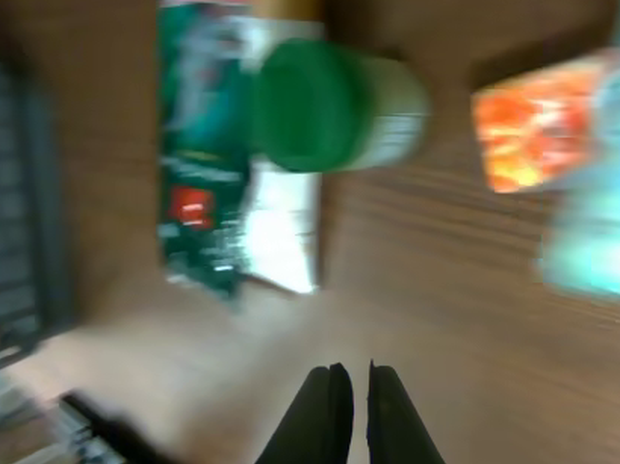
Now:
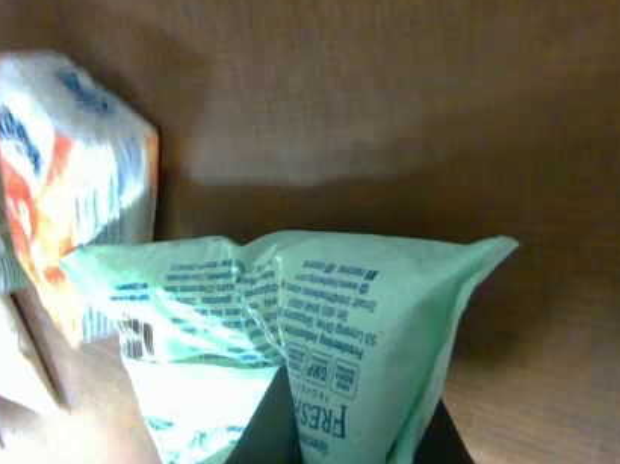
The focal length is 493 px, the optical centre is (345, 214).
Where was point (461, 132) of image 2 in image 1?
out of view
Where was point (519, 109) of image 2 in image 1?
out of view
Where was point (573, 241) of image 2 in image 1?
out of view
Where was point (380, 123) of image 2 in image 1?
out of view
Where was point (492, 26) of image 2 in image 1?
out of view
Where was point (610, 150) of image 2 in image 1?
out of view
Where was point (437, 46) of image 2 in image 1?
out of view
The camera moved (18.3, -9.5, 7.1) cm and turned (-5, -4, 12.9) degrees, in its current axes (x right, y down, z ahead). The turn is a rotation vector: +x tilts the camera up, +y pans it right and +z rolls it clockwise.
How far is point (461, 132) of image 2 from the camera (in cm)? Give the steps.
Match in image 1: out of view, so can't triangulate
Depth ≈ 8.0 cm
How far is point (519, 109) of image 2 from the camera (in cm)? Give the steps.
Match in image 1: out of view, so can't triangulate
Depth ≈ 7.3 cm
